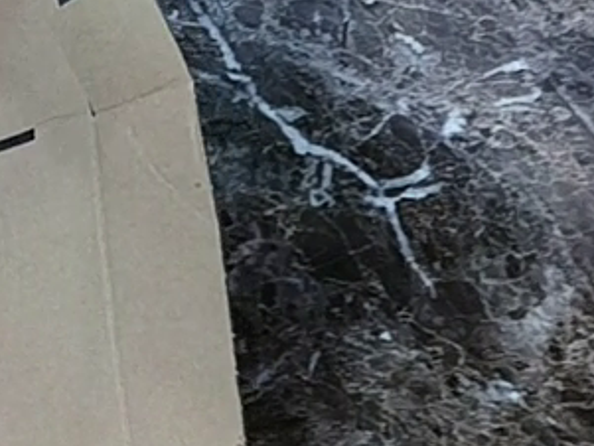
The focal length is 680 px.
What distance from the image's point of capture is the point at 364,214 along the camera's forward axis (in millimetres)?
293

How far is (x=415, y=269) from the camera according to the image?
28.5cm

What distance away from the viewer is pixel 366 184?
0.297 metres

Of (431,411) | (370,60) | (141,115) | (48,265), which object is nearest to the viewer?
(141,115)

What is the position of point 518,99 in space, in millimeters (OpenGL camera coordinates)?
(104, 56, -303)

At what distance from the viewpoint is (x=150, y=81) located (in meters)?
0.208

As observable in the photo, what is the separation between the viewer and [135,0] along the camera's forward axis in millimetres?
192

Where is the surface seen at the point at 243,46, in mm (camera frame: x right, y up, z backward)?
(-26, 86, -321)

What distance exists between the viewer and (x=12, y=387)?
0.242 m

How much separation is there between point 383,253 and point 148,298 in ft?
0.365

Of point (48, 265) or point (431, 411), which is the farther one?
point (431, 411)

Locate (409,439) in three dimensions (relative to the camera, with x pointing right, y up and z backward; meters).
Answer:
(0.047, -0.088, -0.266)

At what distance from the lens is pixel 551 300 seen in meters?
0.276

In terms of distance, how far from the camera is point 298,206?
297 millimetres

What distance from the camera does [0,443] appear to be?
244 millimetres

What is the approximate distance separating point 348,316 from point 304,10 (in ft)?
0.496

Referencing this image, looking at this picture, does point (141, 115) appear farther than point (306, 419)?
No

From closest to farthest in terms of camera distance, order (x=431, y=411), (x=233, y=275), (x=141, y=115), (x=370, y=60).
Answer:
(x=141, y=115), (x=431, y=411), (x=233, y=275), (x=370, y=60)

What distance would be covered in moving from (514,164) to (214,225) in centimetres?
15.3

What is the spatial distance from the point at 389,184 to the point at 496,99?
0.066 metres

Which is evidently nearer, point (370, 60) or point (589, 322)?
point (589, 322)

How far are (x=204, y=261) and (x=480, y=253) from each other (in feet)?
0.430

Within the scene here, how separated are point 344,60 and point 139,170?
133 mm
